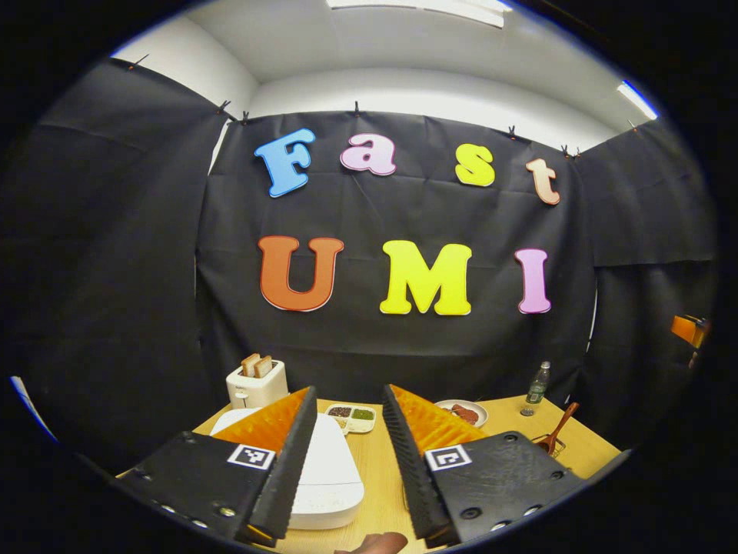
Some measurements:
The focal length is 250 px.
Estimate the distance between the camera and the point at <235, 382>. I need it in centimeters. 50.6
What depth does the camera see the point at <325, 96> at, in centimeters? 106.8
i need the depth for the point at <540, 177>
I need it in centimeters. 88.4
